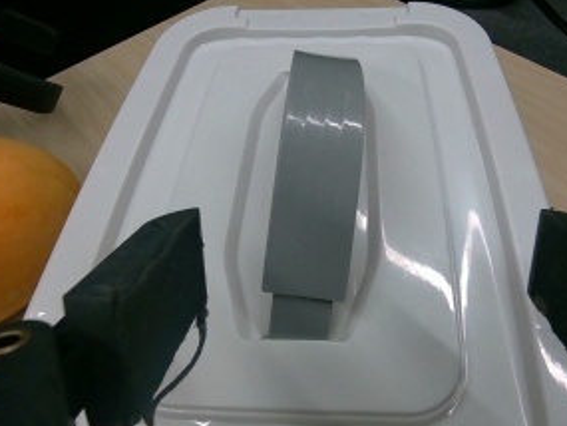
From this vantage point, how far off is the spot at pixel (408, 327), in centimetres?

I'd estimate 13 centimetres.

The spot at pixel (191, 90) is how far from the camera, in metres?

0.21 metres, roughly.

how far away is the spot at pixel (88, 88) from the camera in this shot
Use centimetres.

It's roughly 43 centimetres from the lens.

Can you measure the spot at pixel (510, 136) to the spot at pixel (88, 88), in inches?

About 15 inches, straight-line.

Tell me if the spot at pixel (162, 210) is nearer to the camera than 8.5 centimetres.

no

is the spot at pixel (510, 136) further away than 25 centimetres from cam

no

